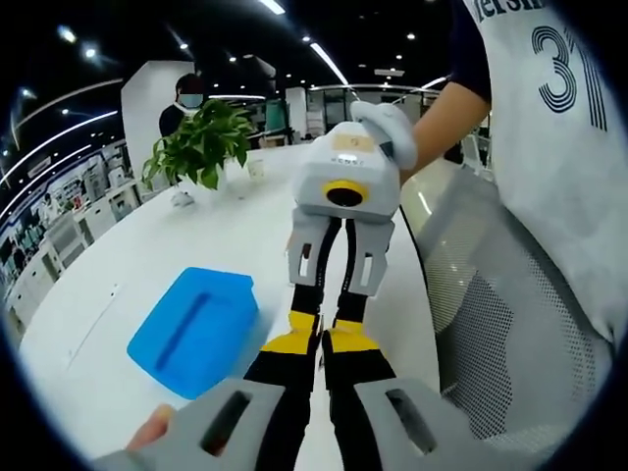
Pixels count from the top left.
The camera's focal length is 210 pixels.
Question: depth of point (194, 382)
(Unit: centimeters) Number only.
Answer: 16.3

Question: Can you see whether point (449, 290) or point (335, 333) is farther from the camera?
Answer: point (449, 290)

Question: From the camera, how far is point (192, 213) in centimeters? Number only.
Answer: 58.8

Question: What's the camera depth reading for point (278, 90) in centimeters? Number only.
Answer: 169.4

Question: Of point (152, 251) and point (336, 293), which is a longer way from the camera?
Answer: point (152, 251)

